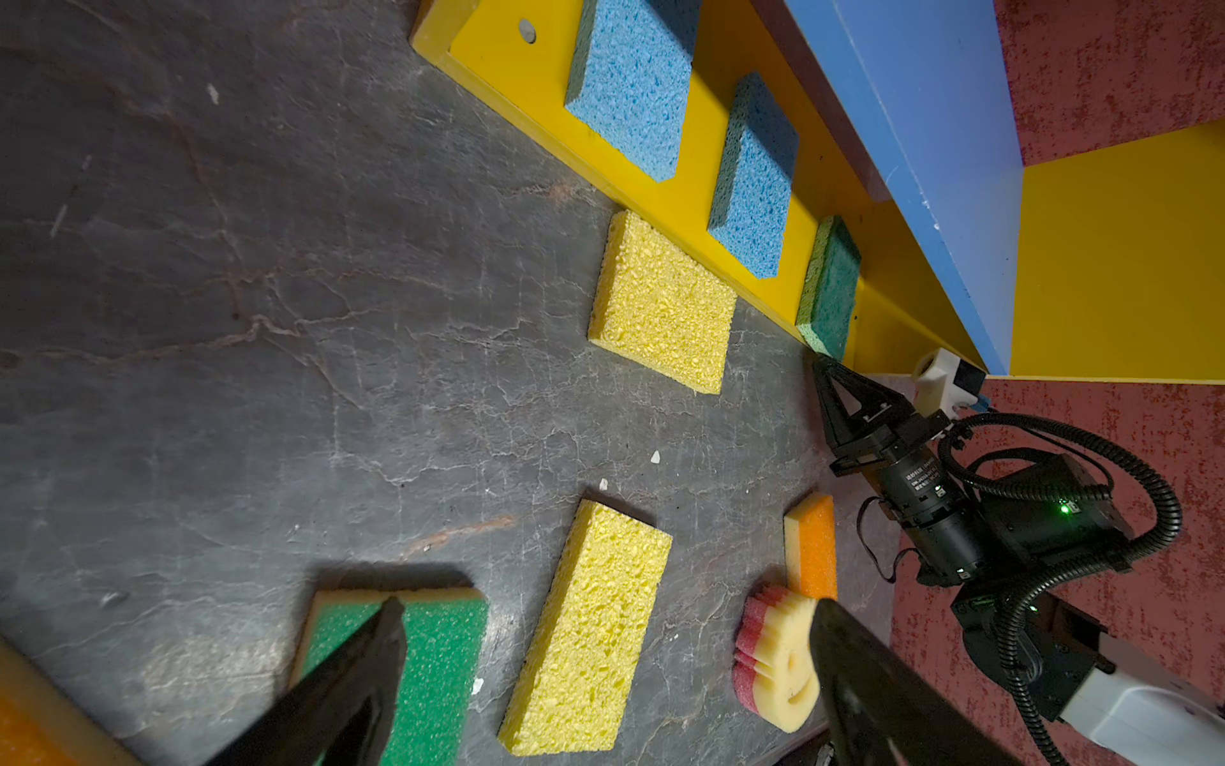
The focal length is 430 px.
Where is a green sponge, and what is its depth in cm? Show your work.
Pixel: (831, 280)
Opposite edges: (817, 352), (843, 221)
Size in pixels = sqrt((843 - 817)**2 + (352 - 221)**2) = 134 px
Actual size ~ 12.5 cm
Depth = focal length * actual size / size in pixels = 430 * 12.5 / 134 = 40.1 cm
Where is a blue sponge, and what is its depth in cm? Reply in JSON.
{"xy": [627, 94], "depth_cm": 23.6}
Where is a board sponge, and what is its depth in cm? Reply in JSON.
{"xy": [571, 690], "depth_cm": 23.4}
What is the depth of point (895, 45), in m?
0.171
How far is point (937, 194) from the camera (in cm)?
22.0
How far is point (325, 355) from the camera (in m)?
0.169
